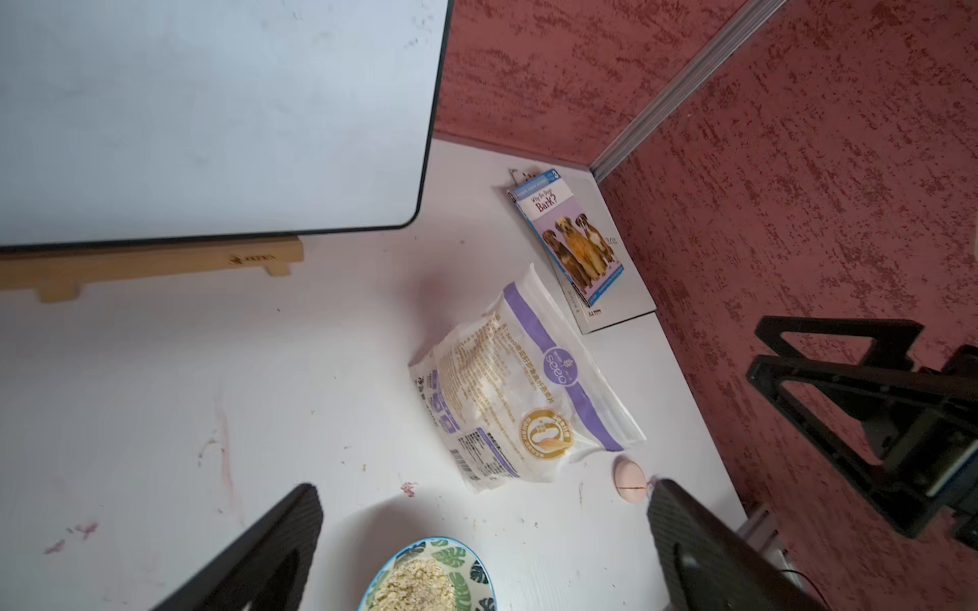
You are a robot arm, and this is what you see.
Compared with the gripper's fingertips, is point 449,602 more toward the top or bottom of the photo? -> Point 449,602 is closer to the bottom edge than the gripper's fingertips.
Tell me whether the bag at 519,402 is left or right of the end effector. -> Right, I think.
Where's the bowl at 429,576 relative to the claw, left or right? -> Hmm, left.
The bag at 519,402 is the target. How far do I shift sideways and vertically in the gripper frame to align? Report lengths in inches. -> The alignment correction needed for the bag at 519,402 in the gripper frame is 1.1in to the right and 4.4in down.
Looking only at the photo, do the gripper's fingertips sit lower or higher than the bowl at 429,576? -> The gripper's fingertips are higher in the photo.
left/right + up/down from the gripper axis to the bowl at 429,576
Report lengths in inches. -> It's 1.9in to the left and 9.9in down in the gripper's frame.
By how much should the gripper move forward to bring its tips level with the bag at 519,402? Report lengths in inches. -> 6.3in from the fingertips.
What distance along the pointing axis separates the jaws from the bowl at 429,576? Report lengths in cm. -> Looks like 10.6cm.
